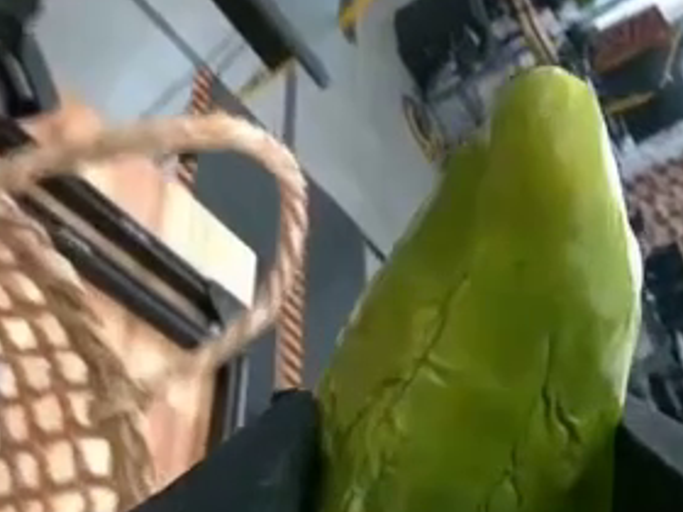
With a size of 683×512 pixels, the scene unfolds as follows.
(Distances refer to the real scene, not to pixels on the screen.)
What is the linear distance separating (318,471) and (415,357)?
1.9 centimetres

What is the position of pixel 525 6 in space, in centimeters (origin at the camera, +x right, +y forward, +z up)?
(121.1, 513.1, 162.9)

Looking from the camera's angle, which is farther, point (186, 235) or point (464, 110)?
point (464, 110)

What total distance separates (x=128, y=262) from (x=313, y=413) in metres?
0.609

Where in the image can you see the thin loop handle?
(162, 171)

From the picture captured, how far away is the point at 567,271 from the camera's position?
0.276 ft

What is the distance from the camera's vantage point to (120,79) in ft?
7.857

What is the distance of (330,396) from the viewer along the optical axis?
0.097m

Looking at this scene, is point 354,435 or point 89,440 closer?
point 354,435

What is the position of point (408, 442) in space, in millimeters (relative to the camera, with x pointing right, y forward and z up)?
(8, 87, -21)

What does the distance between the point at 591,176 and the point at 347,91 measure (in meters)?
4.043

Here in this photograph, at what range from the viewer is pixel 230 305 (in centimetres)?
76.0

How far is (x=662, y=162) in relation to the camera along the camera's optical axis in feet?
16.642

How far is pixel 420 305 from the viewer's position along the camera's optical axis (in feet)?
0.291

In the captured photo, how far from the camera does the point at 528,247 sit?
0.084 metres

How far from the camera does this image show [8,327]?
14.99 inches

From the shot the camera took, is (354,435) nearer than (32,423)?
Yes

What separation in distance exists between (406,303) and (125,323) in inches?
23.61
